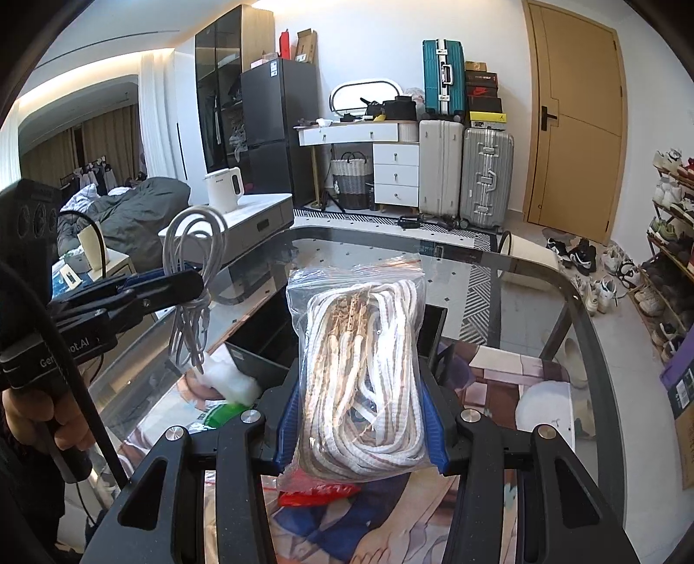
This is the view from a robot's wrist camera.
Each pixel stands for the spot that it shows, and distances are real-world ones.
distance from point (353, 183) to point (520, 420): 6.8 feet
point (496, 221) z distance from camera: 5.3 feet
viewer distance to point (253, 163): 7.0 feet
